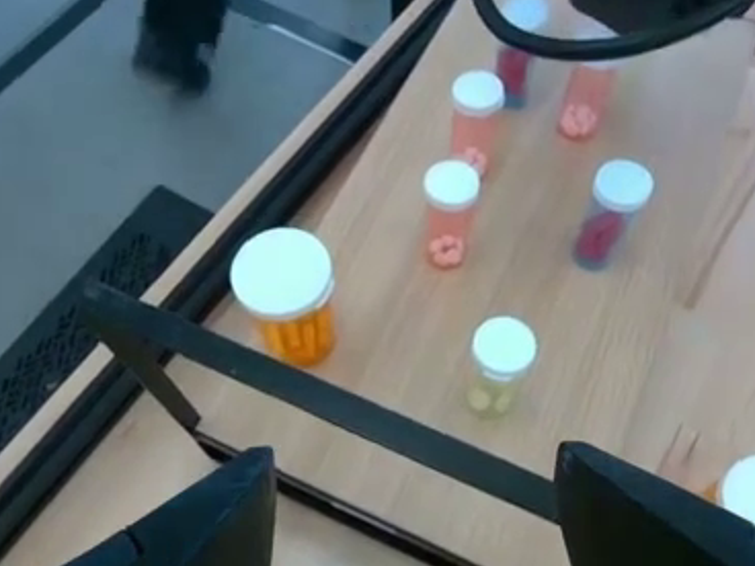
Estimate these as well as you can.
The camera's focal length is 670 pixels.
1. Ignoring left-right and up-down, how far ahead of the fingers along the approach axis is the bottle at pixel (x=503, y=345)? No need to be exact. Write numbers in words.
seventeen centimetres
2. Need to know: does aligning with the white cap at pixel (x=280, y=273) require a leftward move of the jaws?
yes
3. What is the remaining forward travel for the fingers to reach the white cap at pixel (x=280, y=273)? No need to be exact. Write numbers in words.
twenty centimetres
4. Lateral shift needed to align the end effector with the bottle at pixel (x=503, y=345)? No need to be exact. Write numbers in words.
five centimetres to the right
